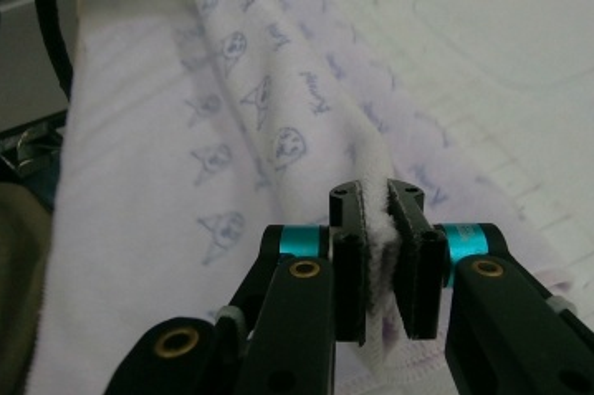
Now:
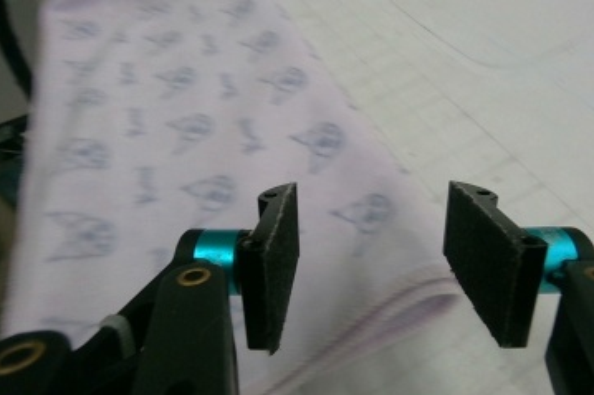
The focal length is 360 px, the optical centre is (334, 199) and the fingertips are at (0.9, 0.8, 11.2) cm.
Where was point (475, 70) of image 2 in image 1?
[501, 90]
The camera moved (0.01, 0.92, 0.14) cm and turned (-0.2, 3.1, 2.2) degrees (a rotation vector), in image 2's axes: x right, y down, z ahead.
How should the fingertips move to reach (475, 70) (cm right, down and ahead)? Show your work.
Same point in image 1: (501, 90)
Lens distortion: small
Corrected for the turn = (501, 90) rotated by (0.2, -3.1, -2.2) degrees = (474, 85)
Disparity in y = 85 - 70 = 15 px
Pixels from centre = 85 - 199 = -114 px
Depth = (focal length * move down - pixels from centre * move ahead) / disparity = (360 * 0.92 - (-114) * 0.14) / 15 = (331.2 - (-15.96)) / 15 = 347.16 / 15 = 23.1 cm
Right of the camera = (x - centre x) * depth / focal length = (475 - 334) * 23.1 / 360 = 9.0 cm
Down from the camera = (y - centre y) * depth / focal length = (70 - 199) * 23.1 / 360 = -8.3 cm
Offset = (right, down, depth) - fingertips = (9.0, -8.3, 23.1) - (0.9, 0.8, 11.2) = (8.1, -9.1, 11.9) cm
Between the fingers? no
